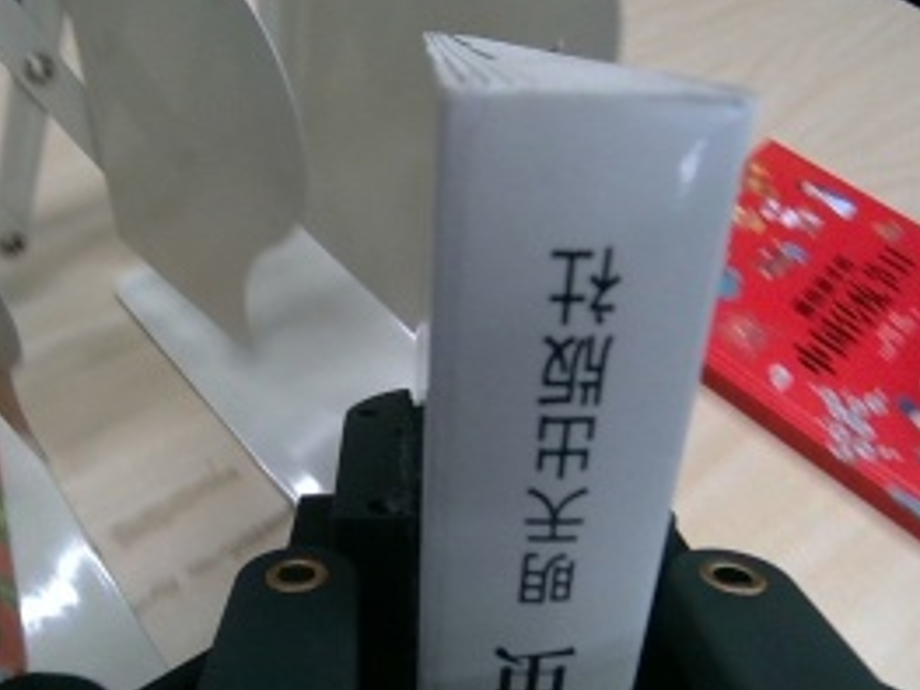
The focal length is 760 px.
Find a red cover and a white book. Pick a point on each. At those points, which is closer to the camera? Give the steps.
Red cover: at (904, 380), depth ≈ 31.3 cm
White book: at (589, 148), depth ≈ 4.6 cm
Comparison: 4.6 < 31.3
Closer: white book
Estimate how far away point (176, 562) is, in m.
0.239
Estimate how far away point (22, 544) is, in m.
0.234
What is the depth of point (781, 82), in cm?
47.4
